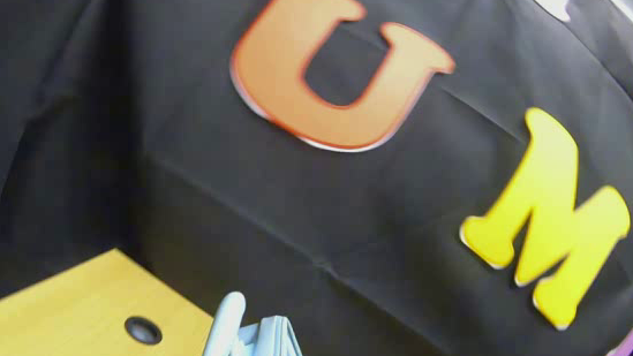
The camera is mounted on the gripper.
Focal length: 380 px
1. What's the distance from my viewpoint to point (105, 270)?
40.6 cm
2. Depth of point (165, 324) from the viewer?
38.2 cm
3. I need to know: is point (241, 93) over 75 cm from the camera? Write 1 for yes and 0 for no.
0
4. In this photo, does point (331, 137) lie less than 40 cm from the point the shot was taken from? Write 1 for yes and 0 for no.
0
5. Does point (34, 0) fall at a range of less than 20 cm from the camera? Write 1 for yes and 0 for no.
0
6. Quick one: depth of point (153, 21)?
46.8 cm
